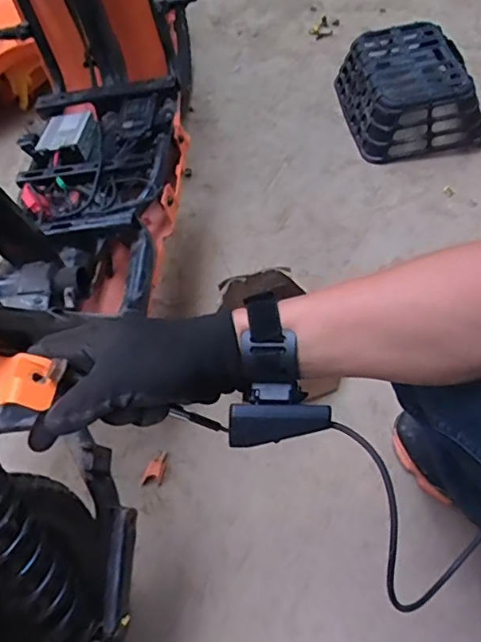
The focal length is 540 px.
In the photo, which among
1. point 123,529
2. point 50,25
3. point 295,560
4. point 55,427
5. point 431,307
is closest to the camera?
point 431,307

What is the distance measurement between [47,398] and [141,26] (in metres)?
0.821

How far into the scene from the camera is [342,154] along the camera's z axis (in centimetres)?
111.4

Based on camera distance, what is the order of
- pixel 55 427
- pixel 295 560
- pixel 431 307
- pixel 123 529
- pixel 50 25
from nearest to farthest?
pixel 431 307, pixel 55 427, pixel 123 529, pixel 295 560, pixel 50 25

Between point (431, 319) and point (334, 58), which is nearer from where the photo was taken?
point (431, 319)

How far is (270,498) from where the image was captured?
780 millimetres

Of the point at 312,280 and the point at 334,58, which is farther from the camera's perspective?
the point at 334,58

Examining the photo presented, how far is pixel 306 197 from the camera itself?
41.56 inches

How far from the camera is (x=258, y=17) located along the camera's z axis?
1.478 m

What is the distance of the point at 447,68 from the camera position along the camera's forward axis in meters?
1.058

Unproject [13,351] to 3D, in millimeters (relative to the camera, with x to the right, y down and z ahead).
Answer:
(-159, 21, 401)

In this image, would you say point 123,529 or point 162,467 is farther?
point 162,467

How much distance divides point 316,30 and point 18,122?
0.759 metres

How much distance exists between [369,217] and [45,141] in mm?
579

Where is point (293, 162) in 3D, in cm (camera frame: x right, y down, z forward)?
(11.1, -33.0, 111.7)

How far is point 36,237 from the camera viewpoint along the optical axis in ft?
1.972

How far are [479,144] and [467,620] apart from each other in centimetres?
88.0

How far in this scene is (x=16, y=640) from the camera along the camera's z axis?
0.485 m

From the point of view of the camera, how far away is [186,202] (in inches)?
42.73

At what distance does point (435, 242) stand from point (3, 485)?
862 mm

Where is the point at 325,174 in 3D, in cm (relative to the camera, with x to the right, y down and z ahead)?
(17.3, -29.8, 108.4)

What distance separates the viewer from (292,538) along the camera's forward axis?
29.32 inches

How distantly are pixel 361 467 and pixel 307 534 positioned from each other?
0.396 feet
